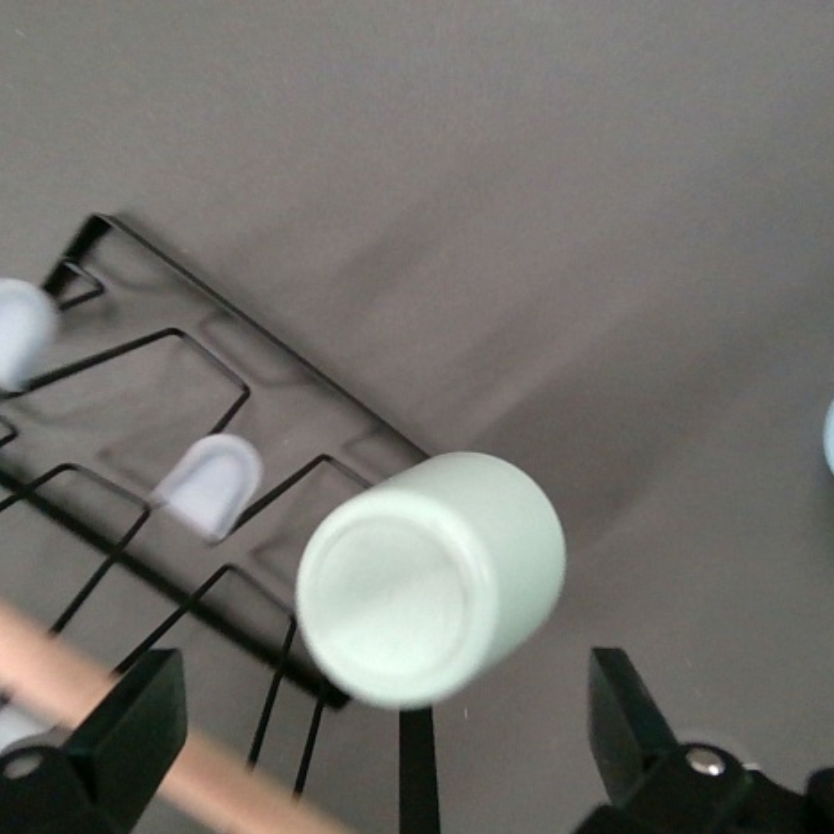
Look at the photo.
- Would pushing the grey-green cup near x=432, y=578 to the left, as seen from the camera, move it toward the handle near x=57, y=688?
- Yes.
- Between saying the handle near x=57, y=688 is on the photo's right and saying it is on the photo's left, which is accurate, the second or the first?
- The second.
